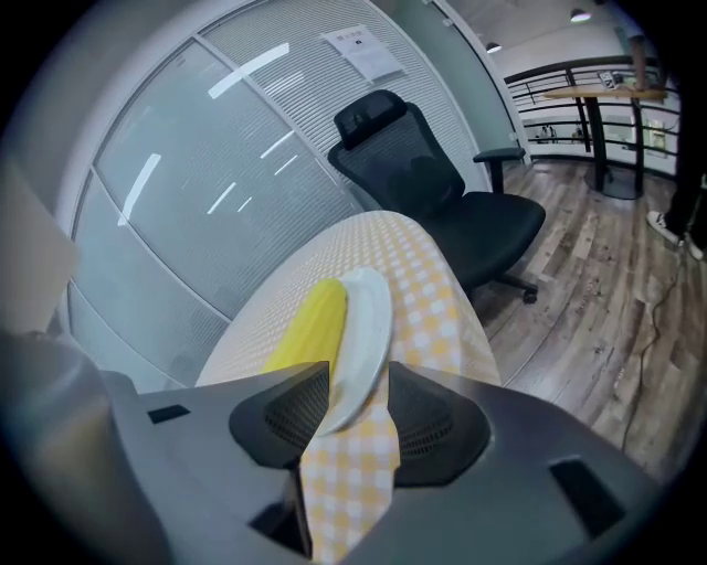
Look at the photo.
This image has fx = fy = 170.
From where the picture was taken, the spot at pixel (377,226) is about twelve inches away.
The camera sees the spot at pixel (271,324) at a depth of thirteen inches.
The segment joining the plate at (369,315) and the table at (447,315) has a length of three inches.
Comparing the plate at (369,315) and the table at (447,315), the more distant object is the plate.
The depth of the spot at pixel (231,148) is twenty-three inches.
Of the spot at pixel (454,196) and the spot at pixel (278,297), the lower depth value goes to the spot at pixel (278,297).
